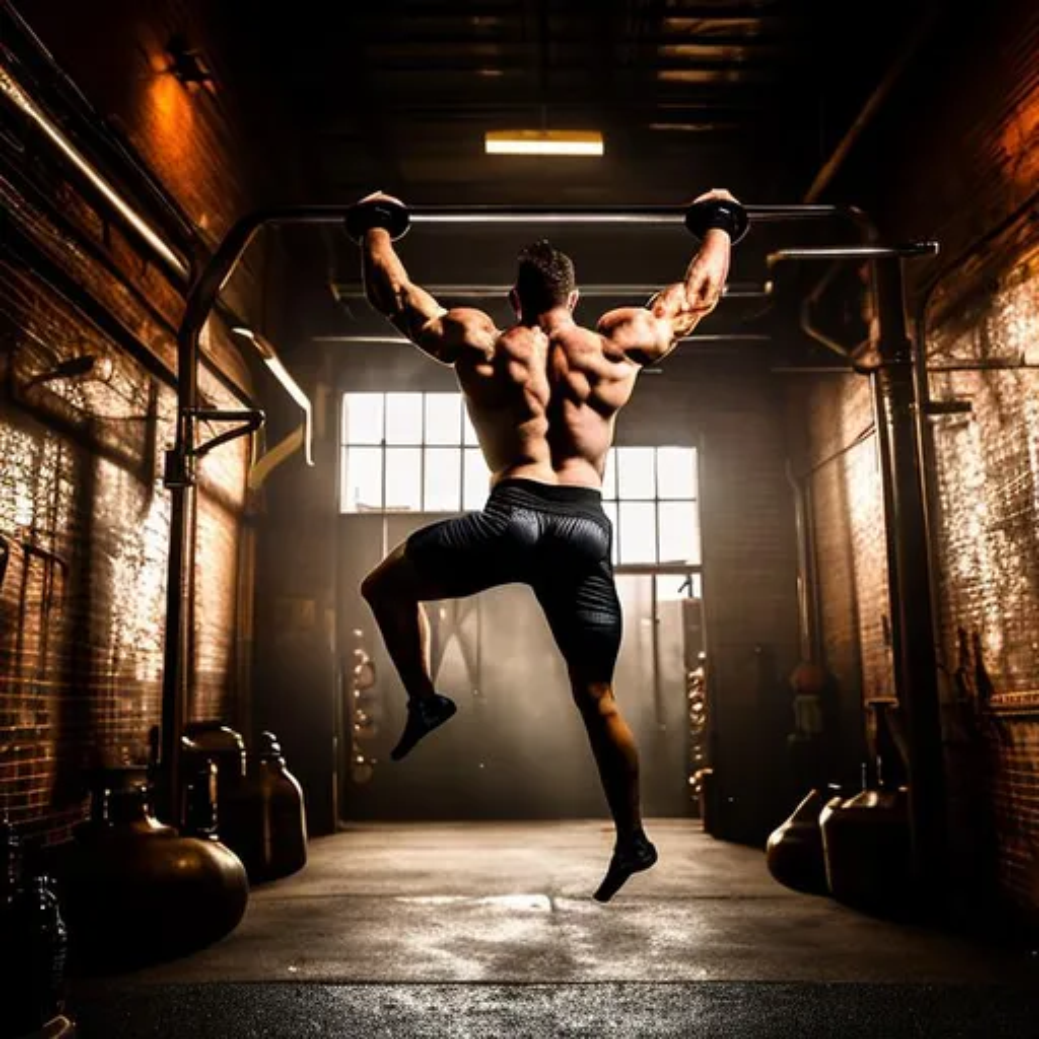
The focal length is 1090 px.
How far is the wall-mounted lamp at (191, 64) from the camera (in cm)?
621.9
